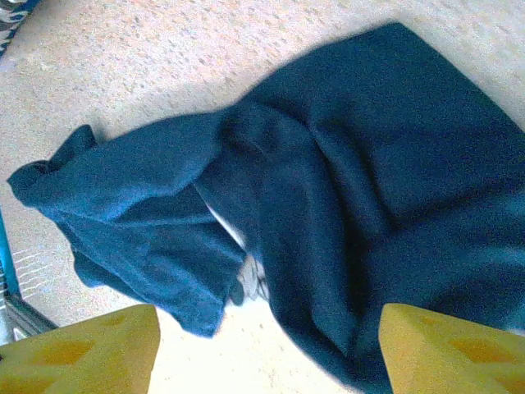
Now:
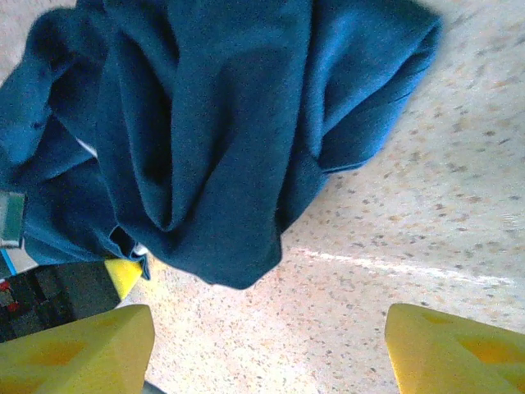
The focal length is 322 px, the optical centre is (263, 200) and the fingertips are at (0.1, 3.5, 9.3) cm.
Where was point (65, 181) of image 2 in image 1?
[167, 230]
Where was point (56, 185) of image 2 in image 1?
[158, 231]
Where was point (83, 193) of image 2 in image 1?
[177, 243]
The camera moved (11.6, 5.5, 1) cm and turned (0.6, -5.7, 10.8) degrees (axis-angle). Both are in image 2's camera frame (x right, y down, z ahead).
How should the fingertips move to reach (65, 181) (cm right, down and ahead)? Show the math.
Match in image 1: (167, 230)
Lens distortion: small
Corrected for the turn = (167, 230) rotated by (-0.6, 5.7, -10.8) degrees = (208, 247)
Parallax in x = 208 - 65 = 143 px
Pixels from centre = 208 - 263 = -55 px
Depth = (focal length · move right - pixels from centre · move ahead) / parallax = (322 · 11.6 - (-55) · 1) / 143 = (3735.2 - (-55)) / 143 = 3790.2 / 143 = 26.5 cm
Right of the camera ≈ -16.5 cm
Down from the camera ≈ -1.5 cm
Offset = (right, down, depth) - fingertips = (-16.5, -1.5, 26.5) - (0.1, 3.5, 9.3) = (-16.6, -5.0, 17.2) cm
Between the fingers? no
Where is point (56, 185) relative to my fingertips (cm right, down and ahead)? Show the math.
Match in image 1: (158, 231)
Lens distortion: small
Corrected for the turn = (158, 231) rotated by (-0.6, 5.7, -10.8) degrees = (200, 249)
Parallax in x = 200 - 56 = 144 px
Pixels from centre = 200 - 263 = -63 px
Depth = (focal length · move right - pixels from centre · move ahead) / parallax = (322 · 11.6 - (-63) · 1) / 144 = (3735.2 - (-63)) / 144 = 3798.2 / 144 = 26.4 cm
Right of the camera ≈ -17.2 cm
Down from the camera ≈ -1.2 cm
Offset = (right, down, depth) - fingertips = (-17.2, -1.2, 26.4) - (0.1, 3.5, 9.3) = (-17.3, -4.7, 17.1) cm
Between the fingers? no
